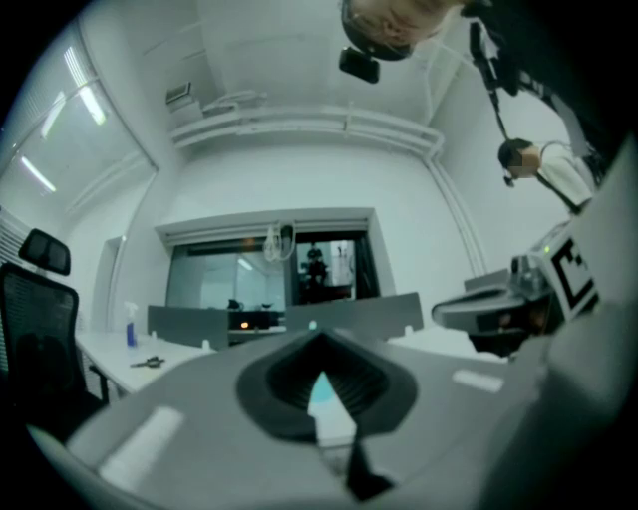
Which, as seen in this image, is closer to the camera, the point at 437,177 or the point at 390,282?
the point at 390,282

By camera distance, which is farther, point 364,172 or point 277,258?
point 364,172

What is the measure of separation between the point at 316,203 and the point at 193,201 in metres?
1.194

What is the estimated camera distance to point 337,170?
1.381m

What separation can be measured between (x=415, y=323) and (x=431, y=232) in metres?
0.918

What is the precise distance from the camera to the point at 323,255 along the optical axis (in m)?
1.644

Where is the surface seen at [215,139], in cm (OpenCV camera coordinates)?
(-143.7, -160.1, 149.9)

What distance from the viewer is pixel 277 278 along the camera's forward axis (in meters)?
1.579

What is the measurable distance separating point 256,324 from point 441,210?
7.998 feet

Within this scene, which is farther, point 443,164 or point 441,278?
point 443,164

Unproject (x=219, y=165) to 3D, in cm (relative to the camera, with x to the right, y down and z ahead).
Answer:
(-112.0, -100.8, 133.6)

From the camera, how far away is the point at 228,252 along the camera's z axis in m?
1.547

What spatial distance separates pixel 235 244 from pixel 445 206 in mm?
2432

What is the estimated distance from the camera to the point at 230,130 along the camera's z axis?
3.870 ft

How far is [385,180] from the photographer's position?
1.396m

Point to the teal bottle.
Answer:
(321,390)

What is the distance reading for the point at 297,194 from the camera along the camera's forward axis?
1.226m

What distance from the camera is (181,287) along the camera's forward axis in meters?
1.307
